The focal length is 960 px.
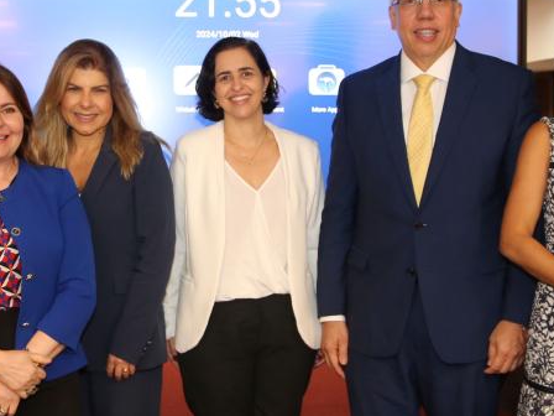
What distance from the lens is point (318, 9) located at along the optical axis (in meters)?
3.78

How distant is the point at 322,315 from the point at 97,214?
0.66m

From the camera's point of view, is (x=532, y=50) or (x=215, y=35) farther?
(x=532, y=50)

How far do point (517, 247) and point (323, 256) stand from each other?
0.53m

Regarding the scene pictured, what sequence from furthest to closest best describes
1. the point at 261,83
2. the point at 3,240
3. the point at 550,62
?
the point at 550,62, the point at 261,83, the point at 3,240

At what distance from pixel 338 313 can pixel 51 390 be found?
0.80 meters

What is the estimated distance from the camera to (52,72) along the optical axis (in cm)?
249

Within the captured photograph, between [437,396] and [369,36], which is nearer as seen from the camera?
[437,396]

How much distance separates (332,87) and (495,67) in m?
1.29

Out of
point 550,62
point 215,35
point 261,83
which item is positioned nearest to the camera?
point 261,83

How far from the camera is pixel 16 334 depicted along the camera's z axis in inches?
84.4

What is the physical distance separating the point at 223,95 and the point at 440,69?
574 mm

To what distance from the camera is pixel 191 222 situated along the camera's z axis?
2526 mm

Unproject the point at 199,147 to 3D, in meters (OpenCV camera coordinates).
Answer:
(-0.21, -0.16, 2.55)

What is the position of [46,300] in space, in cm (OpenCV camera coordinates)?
(-54, 21, 220)

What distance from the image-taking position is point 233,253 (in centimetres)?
252

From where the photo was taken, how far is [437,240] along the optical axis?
8.11 ft

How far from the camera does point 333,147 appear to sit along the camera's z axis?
270 cm

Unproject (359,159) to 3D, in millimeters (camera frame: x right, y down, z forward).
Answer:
(218, -129, 2608)

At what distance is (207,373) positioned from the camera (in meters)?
2.53

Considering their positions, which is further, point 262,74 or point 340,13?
point 340,13

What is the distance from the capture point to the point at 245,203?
2526mm

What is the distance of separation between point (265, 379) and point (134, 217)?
1.84 feet
